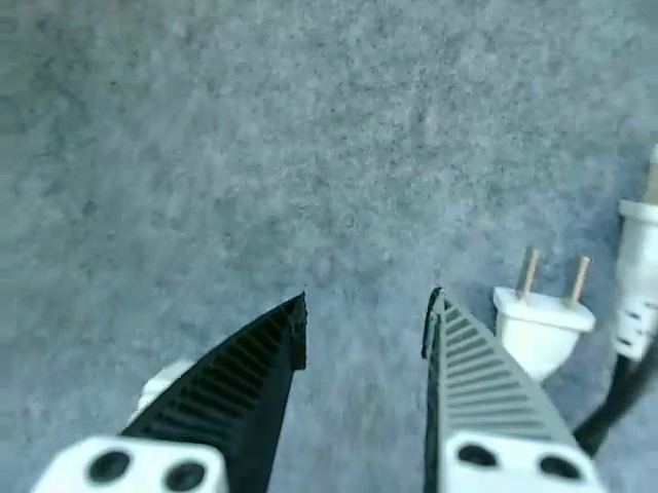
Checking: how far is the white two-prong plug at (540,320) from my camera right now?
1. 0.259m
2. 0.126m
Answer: 2
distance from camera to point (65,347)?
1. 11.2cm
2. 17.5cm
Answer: 2
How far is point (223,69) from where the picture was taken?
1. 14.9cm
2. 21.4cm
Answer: 1
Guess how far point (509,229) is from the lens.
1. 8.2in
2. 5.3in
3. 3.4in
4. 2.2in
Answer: 2
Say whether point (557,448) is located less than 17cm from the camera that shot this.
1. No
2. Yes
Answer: 2
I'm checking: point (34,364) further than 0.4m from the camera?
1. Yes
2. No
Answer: 2
